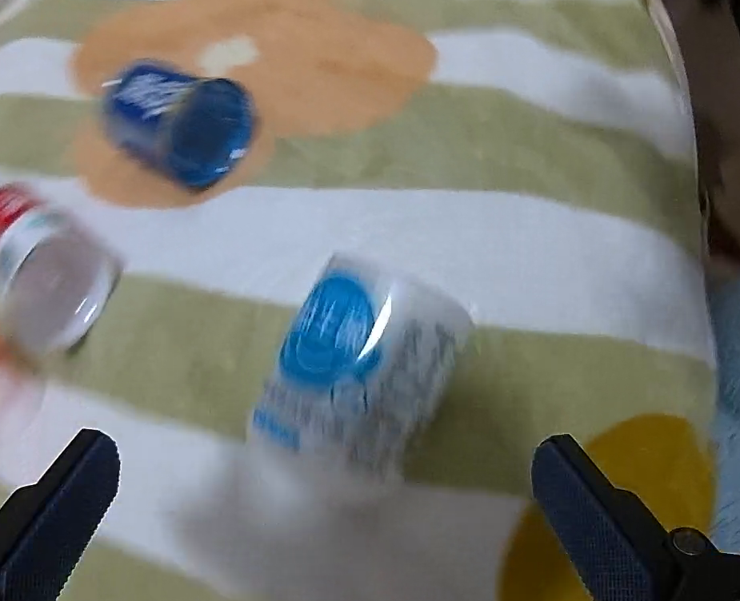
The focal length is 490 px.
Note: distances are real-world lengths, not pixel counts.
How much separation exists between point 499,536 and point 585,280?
12.1cm

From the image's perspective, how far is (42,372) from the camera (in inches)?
8.93

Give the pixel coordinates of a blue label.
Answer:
(360, 360)

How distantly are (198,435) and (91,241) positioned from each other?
4.86 inches

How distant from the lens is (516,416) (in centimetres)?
19.7

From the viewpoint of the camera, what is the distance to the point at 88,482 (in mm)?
85

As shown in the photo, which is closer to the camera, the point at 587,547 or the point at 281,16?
the point at 587,547

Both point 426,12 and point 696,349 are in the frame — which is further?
point 426,12

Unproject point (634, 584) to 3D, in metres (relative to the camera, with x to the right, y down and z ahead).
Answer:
(0.046, 0.047, 0.065)

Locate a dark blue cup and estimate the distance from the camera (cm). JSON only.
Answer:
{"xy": [184, 124], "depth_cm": 23.9}

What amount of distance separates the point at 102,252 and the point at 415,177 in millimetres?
176

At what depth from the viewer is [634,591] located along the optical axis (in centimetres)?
6.5

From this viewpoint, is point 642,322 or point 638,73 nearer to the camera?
point 642,322

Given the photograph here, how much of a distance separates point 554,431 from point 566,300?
6.0 centimetres

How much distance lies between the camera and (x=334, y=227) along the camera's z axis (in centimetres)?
24.3

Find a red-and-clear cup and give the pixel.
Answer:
(40, 268)

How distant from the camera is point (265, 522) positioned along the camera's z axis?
0.19 m

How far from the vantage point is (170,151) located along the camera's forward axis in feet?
0.79

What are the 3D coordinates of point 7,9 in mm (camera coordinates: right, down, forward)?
(-370, -314, 346)

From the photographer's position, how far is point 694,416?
0.19m
